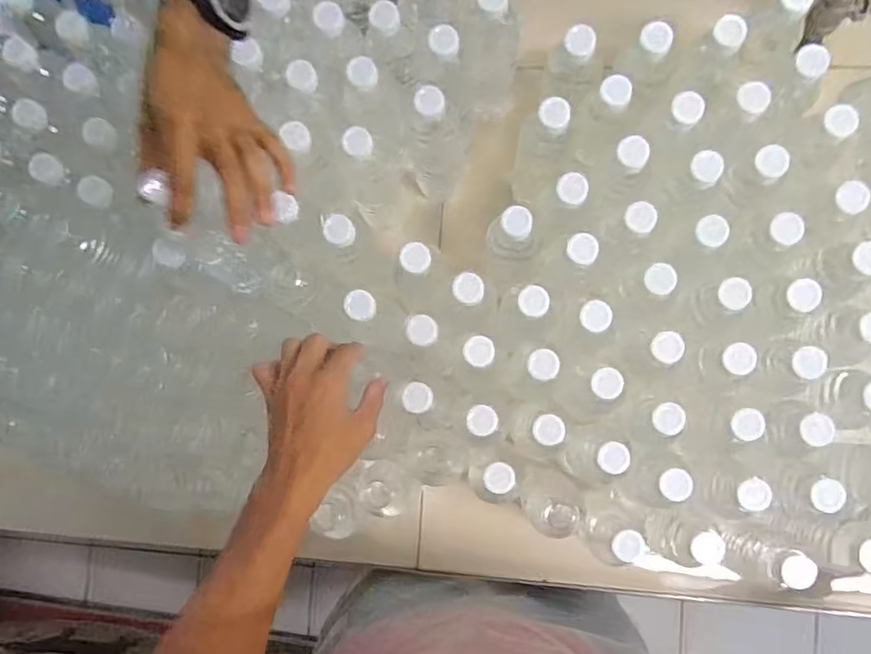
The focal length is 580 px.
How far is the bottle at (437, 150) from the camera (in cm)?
59.8
